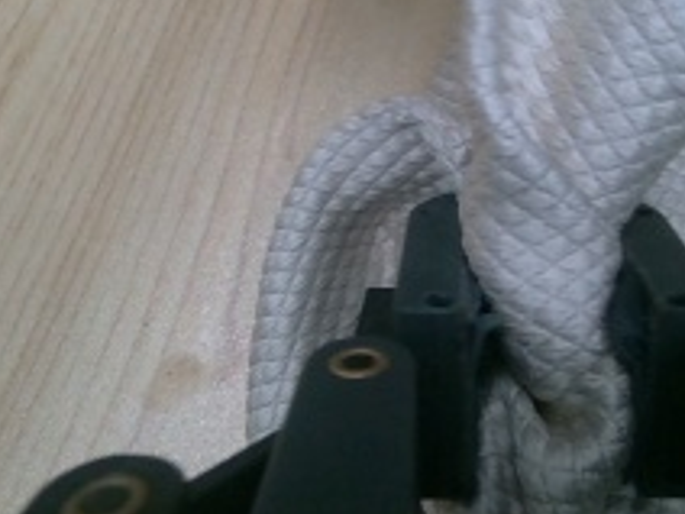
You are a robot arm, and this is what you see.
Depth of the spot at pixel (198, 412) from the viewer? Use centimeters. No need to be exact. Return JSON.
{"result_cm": 12}

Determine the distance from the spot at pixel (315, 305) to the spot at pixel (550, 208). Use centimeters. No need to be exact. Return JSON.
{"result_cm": 4}

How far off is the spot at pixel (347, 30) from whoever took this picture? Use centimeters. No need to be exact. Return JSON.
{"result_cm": 12}

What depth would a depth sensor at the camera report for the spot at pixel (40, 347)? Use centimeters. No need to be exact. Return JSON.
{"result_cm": 12}

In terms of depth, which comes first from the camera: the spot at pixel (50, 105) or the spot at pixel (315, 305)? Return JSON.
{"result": "spot at pixel (315, 305)"}

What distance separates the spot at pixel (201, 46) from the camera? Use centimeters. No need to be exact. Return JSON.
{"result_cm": 13}

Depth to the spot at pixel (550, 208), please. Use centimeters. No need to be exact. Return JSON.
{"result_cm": 8}

